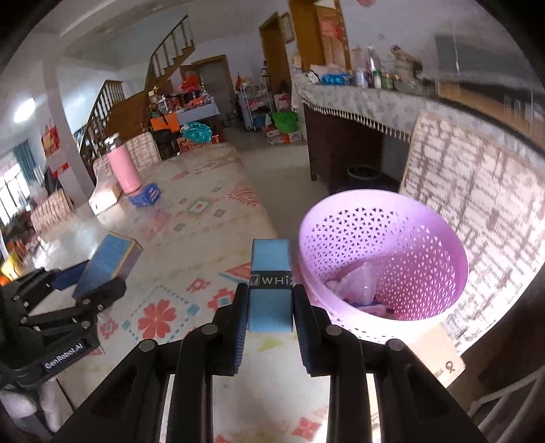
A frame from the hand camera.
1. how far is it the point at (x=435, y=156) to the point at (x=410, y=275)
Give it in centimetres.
Approximately 27 cm.
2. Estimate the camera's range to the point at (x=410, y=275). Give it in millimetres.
292 mm, roughly.
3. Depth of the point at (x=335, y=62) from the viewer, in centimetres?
196 cm.
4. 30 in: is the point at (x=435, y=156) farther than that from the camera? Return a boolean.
false
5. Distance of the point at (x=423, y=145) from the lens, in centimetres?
35 cm.
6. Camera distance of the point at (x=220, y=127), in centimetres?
It's 294 cm away.
